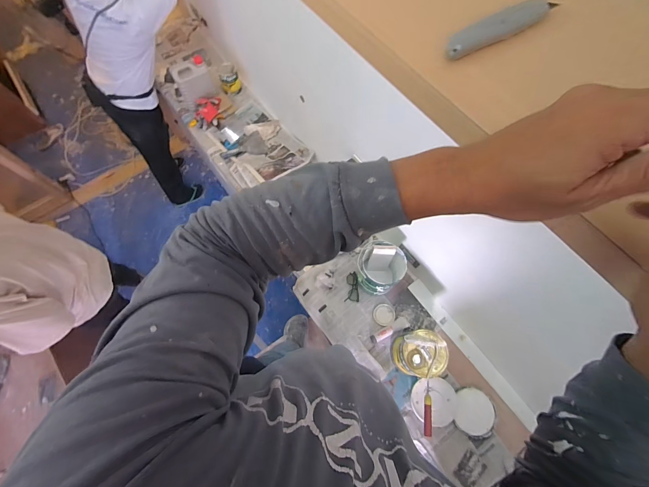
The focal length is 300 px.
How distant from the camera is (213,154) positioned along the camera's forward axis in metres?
1.639

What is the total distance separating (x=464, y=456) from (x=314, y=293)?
876 mm

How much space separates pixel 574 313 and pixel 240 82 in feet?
6.127

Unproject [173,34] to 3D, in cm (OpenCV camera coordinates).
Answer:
(-102.2, -140.8, 204.8)

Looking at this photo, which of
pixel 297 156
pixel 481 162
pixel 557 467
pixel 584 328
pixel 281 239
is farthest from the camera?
pixel 297 156

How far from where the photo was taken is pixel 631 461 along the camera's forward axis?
274 mm

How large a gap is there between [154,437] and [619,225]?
38.3 centimetres

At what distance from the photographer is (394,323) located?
1.318 m

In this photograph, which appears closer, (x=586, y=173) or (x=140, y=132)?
(x=586, y=173)

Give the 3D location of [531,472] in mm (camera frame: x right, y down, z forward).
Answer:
(235, 260, 345)

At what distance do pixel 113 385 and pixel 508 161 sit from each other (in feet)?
0.905

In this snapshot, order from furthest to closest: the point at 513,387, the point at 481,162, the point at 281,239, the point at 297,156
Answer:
1. the point at 297,156
2. the point at 513,387
3. the point at 281,239
4. the point at 481,162

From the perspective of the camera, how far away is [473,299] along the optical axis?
46.50 inches

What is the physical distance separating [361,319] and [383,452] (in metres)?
1.052

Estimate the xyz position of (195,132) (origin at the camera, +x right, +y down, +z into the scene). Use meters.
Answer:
(-0.722, -0.624, 1.704)

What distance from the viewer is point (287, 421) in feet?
0.785

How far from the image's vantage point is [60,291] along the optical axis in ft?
3.495

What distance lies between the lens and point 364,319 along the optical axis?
1340 millimetres

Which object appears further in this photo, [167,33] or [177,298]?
[167,33]

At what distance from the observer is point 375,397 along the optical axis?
41.5cm

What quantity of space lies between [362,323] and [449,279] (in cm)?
41.0

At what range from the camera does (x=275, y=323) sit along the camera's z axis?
2287 mm
